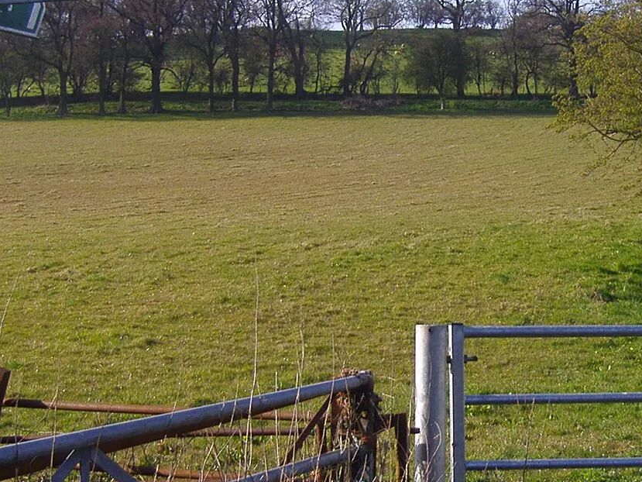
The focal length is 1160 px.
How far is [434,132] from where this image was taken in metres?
59.9

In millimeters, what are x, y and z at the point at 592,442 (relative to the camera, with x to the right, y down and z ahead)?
(2335, 1725, 9817)

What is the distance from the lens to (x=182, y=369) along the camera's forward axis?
13970mm

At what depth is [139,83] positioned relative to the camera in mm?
78071

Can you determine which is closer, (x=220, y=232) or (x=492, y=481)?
(x=492, y=481)

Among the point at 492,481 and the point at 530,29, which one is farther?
the point at 530,29

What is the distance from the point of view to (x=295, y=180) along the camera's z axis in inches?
1627

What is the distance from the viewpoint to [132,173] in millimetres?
42634

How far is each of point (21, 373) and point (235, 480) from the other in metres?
9.82

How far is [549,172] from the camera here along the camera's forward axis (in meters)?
43.6

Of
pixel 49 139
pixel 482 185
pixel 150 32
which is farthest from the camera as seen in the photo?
pixel 150 32

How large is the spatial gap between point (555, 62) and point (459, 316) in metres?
61.5

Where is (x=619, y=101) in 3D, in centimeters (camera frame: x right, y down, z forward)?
(605, -284, 2320)

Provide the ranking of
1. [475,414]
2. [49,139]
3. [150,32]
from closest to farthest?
1. [475,414]
2. [49,139]
3. [150,32]

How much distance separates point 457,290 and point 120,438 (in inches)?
639

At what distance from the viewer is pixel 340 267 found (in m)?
22.0

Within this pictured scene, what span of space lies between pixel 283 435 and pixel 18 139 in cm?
5096

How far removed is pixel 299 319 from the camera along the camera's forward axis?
17506 millimetres

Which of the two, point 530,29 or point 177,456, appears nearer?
point 177,456

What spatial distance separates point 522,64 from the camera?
3115 inches

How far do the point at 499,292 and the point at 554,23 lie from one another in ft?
191

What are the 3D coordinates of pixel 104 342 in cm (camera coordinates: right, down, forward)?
(-291, 137, 1582)

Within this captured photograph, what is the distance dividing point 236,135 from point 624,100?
1424 inches
